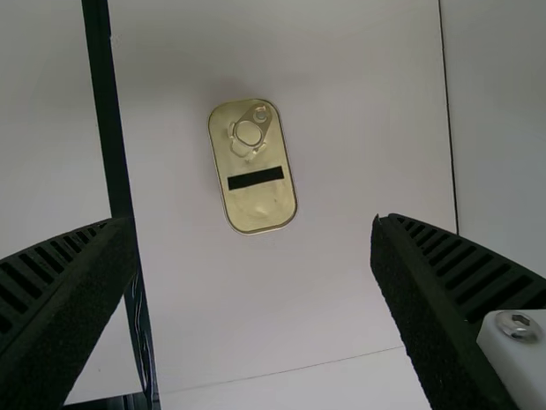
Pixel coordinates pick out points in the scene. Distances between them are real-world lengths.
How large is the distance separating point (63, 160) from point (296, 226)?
0.674 feet

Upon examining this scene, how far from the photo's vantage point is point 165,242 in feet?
0.987

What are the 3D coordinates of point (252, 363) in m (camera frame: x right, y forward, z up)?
(-0.019, 0.317, -0.145)

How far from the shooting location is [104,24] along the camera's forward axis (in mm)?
286

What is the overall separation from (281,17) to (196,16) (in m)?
0.075

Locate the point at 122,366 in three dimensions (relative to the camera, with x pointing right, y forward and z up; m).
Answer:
(-0.131, 0.300, -0.140)

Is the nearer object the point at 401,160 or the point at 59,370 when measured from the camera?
the point at 59,370

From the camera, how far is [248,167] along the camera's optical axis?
26.3cm

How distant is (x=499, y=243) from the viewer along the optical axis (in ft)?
0.975

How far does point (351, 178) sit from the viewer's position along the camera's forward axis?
323 mm

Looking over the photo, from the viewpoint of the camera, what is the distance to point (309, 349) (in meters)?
0.325

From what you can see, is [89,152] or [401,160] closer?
[89,152]

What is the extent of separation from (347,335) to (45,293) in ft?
0.983

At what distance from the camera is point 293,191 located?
267 mm

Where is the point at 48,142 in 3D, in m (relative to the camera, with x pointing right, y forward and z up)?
(-0.184, 0.283, 0.051)

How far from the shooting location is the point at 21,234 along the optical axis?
0.931 ft

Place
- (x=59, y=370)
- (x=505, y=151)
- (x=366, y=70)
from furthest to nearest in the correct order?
(x=366, y=70)
(x=505, y=151)
(x=59, y=370)

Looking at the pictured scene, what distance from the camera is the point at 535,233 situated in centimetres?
26.2

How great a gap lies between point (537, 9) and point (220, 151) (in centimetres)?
24.8

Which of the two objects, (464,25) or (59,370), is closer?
(59,370)

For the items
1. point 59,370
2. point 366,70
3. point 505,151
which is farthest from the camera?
point 366,70

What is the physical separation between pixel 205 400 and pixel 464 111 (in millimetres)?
356
